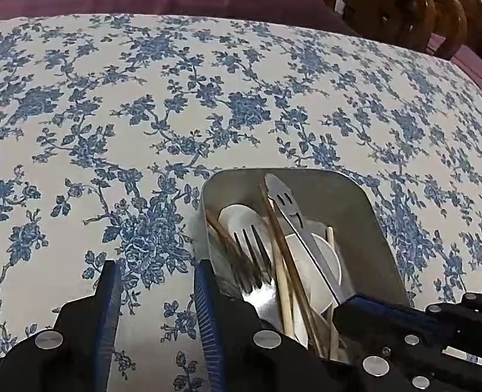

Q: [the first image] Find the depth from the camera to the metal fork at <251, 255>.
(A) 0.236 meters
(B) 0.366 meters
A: A
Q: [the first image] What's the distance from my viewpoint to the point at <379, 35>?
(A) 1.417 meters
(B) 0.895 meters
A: B
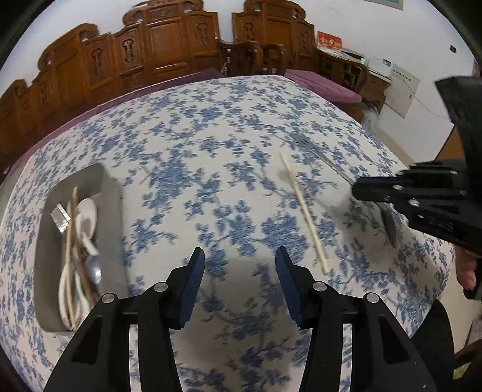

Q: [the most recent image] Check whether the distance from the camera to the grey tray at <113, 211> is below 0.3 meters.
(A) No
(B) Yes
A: B
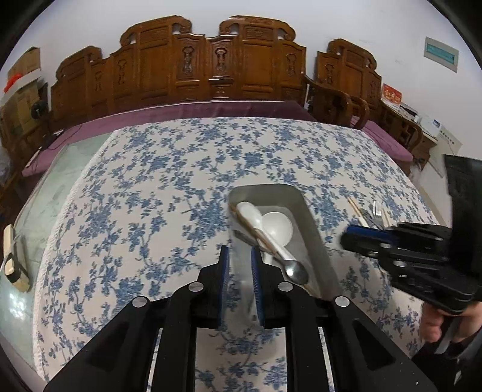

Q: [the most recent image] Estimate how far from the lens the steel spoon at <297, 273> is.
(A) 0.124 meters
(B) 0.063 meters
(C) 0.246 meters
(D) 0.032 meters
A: C
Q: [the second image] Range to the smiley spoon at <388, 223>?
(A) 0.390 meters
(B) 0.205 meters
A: B
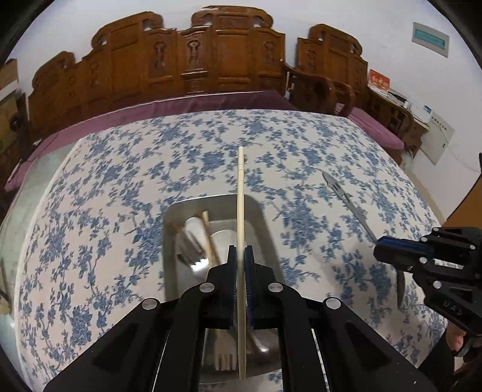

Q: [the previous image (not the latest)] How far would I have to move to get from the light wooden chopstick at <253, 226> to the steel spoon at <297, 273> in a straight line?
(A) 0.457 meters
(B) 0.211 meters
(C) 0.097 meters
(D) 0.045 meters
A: C
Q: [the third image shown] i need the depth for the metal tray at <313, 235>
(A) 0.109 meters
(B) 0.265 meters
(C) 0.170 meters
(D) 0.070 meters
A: B
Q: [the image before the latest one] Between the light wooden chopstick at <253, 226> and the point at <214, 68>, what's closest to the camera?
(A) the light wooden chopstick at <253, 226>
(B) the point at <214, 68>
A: A
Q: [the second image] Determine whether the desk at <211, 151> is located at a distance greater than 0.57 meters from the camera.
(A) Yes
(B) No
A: B
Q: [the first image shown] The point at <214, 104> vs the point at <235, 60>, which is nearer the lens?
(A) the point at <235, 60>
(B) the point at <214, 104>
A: B
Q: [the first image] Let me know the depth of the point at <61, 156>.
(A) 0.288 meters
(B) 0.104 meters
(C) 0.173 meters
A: A
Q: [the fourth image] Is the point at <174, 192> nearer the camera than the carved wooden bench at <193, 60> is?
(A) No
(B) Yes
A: B
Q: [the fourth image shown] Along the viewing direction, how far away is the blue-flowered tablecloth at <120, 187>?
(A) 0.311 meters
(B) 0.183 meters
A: A
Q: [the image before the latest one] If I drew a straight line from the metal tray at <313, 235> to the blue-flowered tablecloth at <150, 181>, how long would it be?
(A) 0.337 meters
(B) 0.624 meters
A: A
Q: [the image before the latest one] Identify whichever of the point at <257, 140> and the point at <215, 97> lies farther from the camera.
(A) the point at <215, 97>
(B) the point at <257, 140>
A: A
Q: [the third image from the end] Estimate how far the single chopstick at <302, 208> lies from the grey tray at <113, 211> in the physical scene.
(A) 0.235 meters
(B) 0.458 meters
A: A
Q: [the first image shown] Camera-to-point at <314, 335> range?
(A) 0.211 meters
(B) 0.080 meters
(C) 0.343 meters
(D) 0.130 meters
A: A
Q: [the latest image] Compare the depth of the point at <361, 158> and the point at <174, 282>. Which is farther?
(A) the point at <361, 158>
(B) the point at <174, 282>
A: A
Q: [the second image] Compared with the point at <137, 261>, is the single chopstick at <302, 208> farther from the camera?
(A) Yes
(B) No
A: A
